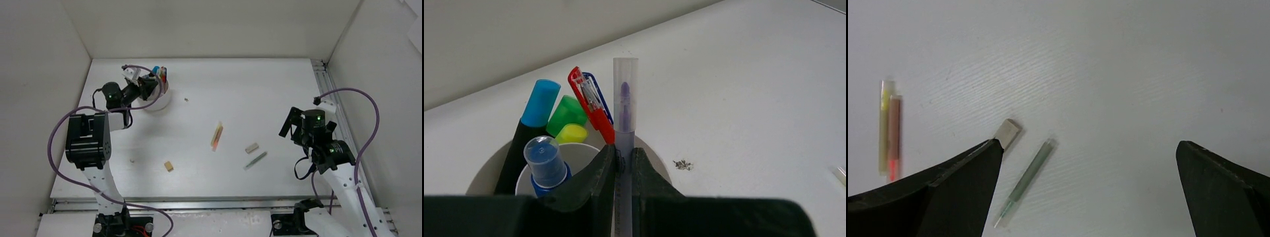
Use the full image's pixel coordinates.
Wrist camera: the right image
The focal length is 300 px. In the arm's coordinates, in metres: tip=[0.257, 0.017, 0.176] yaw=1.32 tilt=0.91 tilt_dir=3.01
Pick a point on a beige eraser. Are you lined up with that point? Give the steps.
Beige eraser: at (1007, 131)
Spot straight below the gripper: (1114, 132)
Offset right in the image ≈ -0.119 m
Offset up in the image ≈ 0.001 m
Image right, in the arm's axes = (cos(yaw), sin(yaw)) = (cos(1.32), sin(1.32)) = (0.248, 0.969)
Image up, in the arm's axes = (-sin(yaw), cos(yaw)) = (-0.969, 0.248)
Move = offset right * image right + offset up * image up = -0.119 * (0.248, 0.969) + 0.001 * (-0.969, 0.248) = (-0.030, -0.115) m
Target = tip + move = (0.257, 0.017) + (-0.030, -0.115) = (0.227, -0.098) m
Length of the move = sqrt((-0.030)^2 + (-0.115)^2) = 0.119 m
Lined up (within 0.02 m)? 0.119 >= 0.02, so no
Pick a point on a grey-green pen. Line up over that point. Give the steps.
Grey-green pen: at (1023, 182)
Spot straight below the gripper: (1114, 132)
Offset right in the image ≈ -0.101 m
Offset up in the image ≈ -0.057 m
Image right, in the arm's axes = (cos(yaw), sin(yaw)) = (cos(1.32), sin(1.32)) = (0.248, 0.969)
Image up, in the arm's axes = (-sin(yaw), cos(yaw)) = (-0.969, 0.248)
Move = offset right * image right + offset up * image up = -0.101 * (0.248, 0.969) + (-0.057) * (-0.969, 0.248) = (0.030, -0.112) m
Target = tip + move = (0.257, 0.017) + (0.030, -0.112) = (0.287, -0.095) m
Length of the move = sqrt(0.030^2 + (-0.112)^2) = 0.116 m
Lined up before moving (within 0.02 m)? 0.116 >= 0.02, so no
